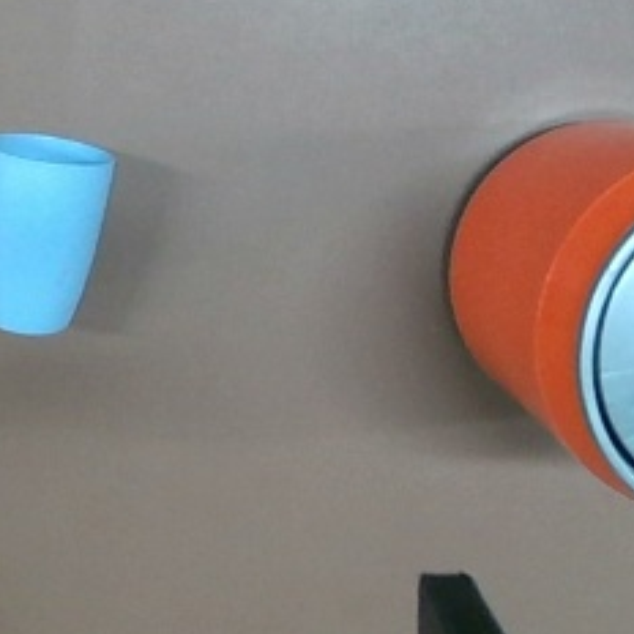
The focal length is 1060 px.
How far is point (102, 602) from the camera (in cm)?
68.7
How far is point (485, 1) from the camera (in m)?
0.629
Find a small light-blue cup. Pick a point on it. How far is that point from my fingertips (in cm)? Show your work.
Where the fingertips would meet: at (109, 594), depth: about 16.4 cm
Small light-blue cup: at (42, 184), depth: about 58.1 cm
Ahead = object depth - fingertip depth = 58.1 - 16.4 = 41.7 cm
Right of the fingertips: about -6.4 cm
Down from the fingertips: about -7.3 cm
Distance = sqrt(ahead^2 + right^2 + down^2) = sqrt(41.7^2 + (-6.4)^2 + (-7.3)^2) = 42.8 cm
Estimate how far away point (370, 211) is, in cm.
64.8
